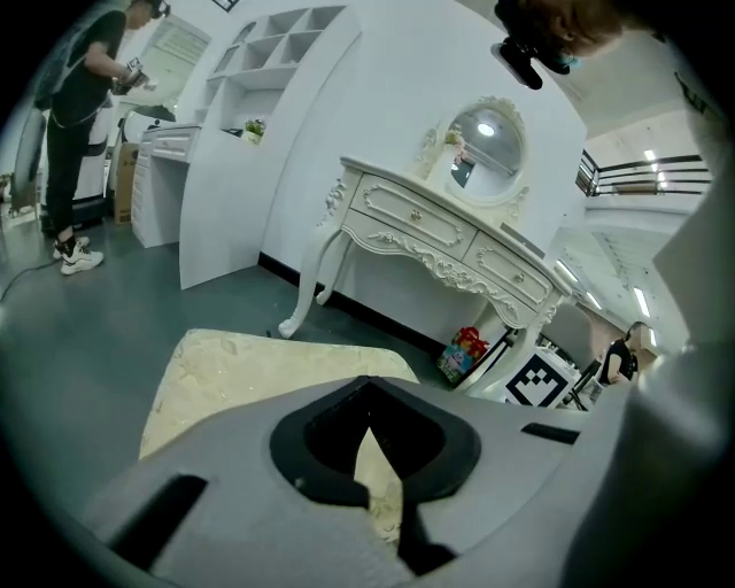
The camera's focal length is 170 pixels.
**Question:** i need the depth for point <227, 222>
**Answer:** 73.6 cm

**Question:** What's the range from the camera to the white carved dressing table near <448, 230>?
**Answer:** 48.9 cm

**Question:** Estimate depth: point <247, 348>.
**Answer:** 17.5 cm

**Question:** What's the z-distance of point <231, 239> from the camera?
**Answer:** 81.4 cm

**Question:** Give me the range from the camera to point <242, 151>.
**Answer:** 57.9 cm

**Question:** Depth of point <376, 276> from the viewer?
**Answer:** 104.1 cm

**Question:** Estimate how far from the lens point <311, 154> is.
**Answer:** 84.4 cm

**Question:** How far into the scene is point <438, 302>, counting from the camera?
**Answer:** 102.7 cm

